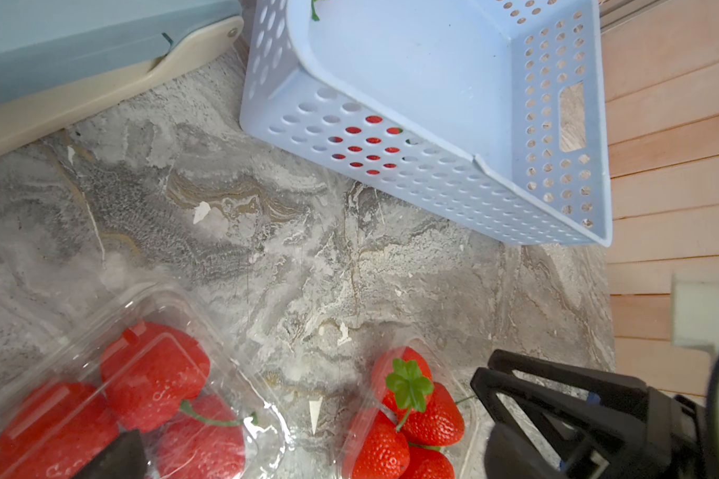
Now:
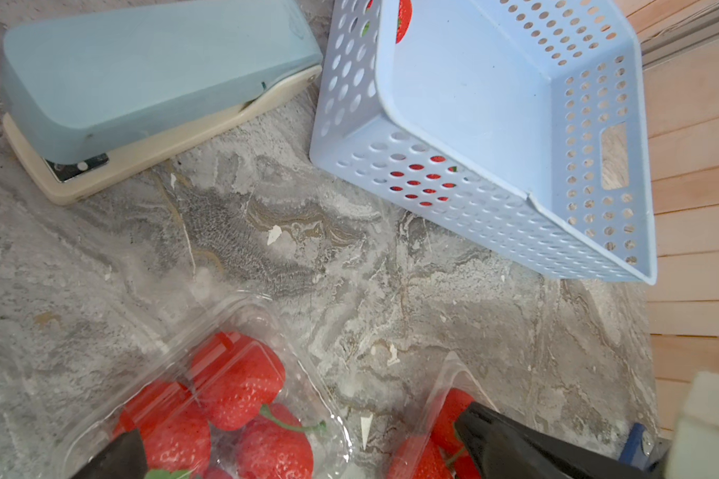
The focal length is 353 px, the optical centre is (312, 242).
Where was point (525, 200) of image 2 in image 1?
[472, 162]
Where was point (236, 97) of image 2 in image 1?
[130, 51]
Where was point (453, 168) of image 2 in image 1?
[392, 130]
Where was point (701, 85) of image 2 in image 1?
[661, 44]
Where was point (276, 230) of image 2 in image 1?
[204, 206]
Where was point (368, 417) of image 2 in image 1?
[317, 400]
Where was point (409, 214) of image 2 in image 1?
[358, 184]
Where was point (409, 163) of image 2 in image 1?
[344, 126]
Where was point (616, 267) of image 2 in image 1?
[572, 231]
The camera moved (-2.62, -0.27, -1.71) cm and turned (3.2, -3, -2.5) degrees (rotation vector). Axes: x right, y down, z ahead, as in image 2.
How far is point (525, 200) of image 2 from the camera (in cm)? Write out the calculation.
Same point in image 1: (472, 162)
Lens distortion: small
Corrected for the turn = (472, 162) rotated by (-3.2, 3, 2.5) degrees = (496, 188)
Parallax in x = 496 - 525 = -29 px
Pixels from centre = 496 - 312 = 184 px
Depth = (focal length × move right - pixels from centre × move ahead) / parallax = (353 × (-2.62) - 184 × (-1.71)) / (-29) = (-924.86 - (-314.64)) / (-29) = -610.22 / (-29) = 21.0 cm
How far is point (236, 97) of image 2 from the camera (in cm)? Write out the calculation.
Same point in image 1: (130, 51)
Lens distortion: small, but non-square pixels can throw off triangulation
Depth by eye ≈ 16.5 cm
